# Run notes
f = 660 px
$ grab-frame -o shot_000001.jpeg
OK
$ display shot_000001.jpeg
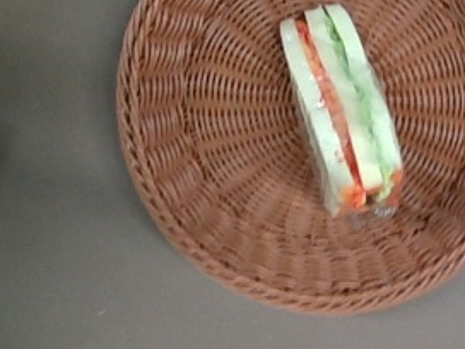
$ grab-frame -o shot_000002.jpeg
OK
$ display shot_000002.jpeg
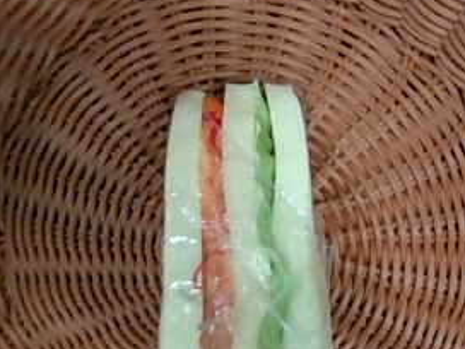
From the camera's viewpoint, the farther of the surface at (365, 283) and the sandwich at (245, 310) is the surface at (365, 283).
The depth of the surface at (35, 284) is 30.0 cm.
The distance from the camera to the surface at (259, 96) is 24.9 cm.
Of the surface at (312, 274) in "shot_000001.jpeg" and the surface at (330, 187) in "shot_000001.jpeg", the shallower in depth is the surface at (330, 187) in "shot_000001.jpeg".
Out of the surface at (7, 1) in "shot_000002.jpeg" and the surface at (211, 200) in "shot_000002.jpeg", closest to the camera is the surface at (211, 200) in "shot_000002.jpeg".
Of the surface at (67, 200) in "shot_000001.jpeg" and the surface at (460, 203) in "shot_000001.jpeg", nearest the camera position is the surface at (460, 203) in "shot_000001.jpeg".
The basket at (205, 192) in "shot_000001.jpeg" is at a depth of 51.2 cm.
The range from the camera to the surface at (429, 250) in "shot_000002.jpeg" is 26.5 cm.
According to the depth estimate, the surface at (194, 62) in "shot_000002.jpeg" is 27.2 cm from the camera.
